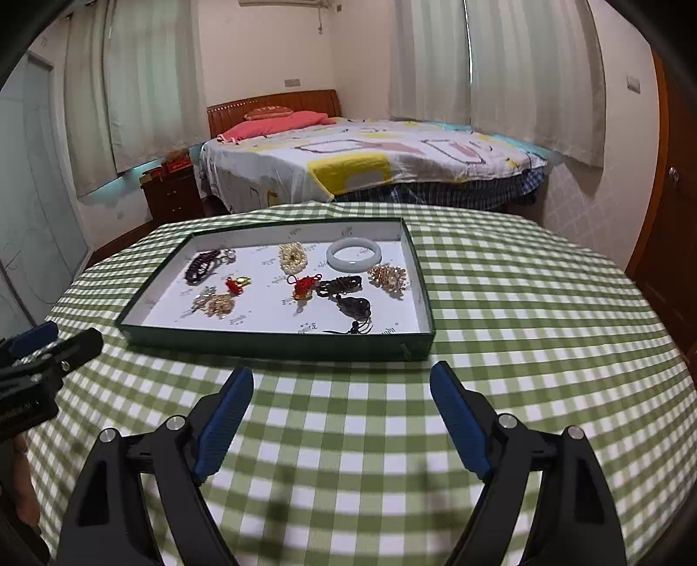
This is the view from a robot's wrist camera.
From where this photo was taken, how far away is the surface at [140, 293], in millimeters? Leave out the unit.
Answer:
269
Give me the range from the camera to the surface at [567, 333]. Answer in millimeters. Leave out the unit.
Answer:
209
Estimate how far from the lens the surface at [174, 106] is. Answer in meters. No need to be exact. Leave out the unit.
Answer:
1.49
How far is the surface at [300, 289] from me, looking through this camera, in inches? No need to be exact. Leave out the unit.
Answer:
11
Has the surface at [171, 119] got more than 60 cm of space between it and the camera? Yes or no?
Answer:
yes
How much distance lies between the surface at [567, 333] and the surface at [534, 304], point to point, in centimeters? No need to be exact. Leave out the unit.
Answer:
6
